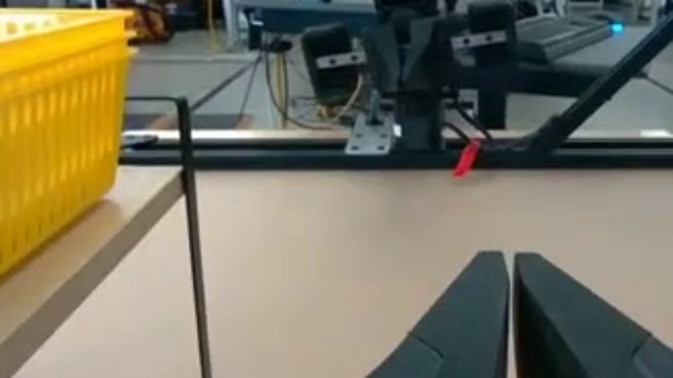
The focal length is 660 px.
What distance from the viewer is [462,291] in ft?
0.280

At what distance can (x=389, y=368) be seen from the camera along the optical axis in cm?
6.7

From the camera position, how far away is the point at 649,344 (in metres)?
0.067

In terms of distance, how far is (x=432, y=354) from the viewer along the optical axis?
70mm

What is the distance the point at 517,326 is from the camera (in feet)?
0.297

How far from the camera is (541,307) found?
0.266 feet
